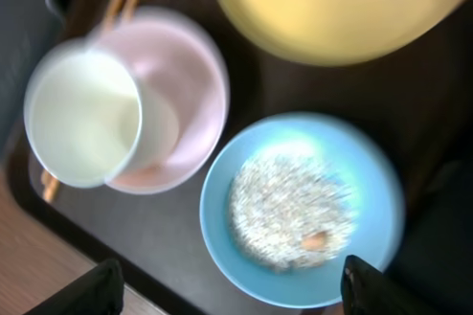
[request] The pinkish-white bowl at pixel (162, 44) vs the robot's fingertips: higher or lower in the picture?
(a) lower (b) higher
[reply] b
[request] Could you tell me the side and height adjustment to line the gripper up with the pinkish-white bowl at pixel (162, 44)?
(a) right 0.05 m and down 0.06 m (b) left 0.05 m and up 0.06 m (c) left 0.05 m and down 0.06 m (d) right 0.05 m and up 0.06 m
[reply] b
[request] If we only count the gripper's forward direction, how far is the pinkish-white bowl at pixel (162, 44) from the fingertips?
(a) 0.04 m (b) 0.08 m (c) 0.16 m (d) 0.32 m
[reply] c
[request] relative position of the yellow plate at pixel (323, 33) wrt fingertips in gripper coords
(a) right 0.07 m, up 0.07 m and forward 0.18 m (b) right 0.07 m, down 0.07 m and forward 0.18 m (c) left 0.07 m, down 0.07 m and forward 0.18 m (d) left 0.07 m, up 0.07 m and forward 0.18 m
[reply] a
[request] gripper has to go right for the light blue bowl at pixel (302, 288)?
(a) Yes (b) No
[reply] a
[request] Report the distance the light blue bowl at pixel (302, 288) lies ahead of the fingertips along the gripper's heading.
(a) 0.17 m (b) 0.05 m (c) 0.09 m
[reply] c
